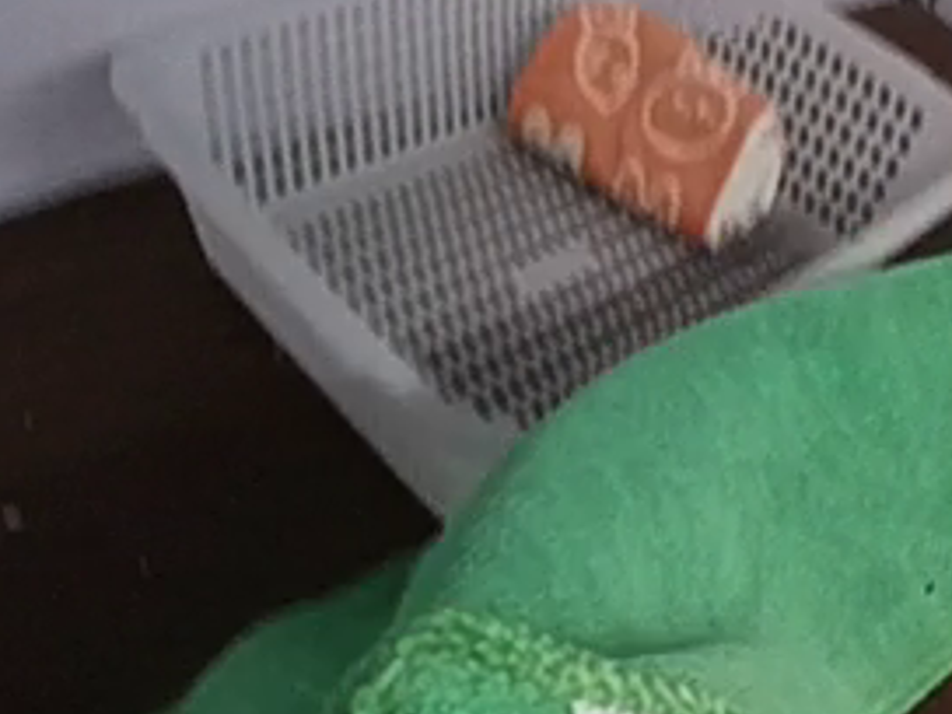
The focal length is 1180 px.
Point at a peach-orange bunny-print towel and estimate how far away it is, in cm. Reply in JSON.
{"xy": [617, 99], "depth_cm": 58.6}
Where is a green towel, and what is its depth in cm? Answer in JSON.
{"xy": [789, 512], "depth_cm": 15.5}
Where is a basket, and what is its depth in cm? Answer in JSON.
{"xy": [439, 274], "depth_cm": 54.8}
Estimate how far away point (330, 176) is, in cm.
57.9
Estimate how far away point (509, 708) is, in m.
0.092
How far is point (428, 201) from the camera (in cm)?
59.1
